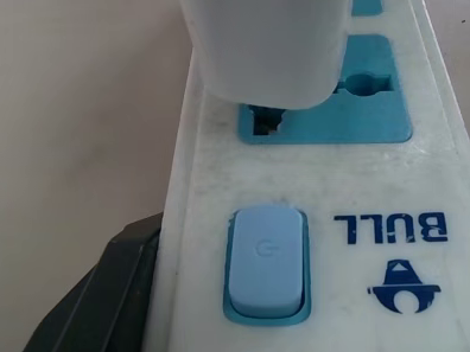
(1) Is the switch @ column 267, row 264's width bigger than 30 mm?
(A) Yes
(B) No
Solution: (B)
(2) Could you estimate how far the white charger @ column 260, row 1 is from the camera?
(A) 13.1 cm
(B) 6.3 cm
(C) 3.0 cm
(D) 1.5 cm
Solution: (B)
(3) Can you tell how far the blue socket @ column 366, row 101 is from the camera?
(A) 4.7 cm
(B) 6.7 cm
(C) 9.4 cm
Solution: (C)
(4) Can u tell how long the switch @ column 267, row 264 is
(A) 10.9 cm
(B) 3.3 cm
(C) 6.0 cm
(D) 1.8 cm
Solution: (D)
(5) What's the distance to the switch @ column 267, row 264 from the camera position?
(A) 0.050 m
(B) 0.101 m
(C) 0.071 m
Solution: (C)
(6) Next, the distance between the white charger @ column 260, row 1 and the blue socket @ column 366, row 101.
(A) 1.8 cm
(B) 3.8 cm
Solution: (B)
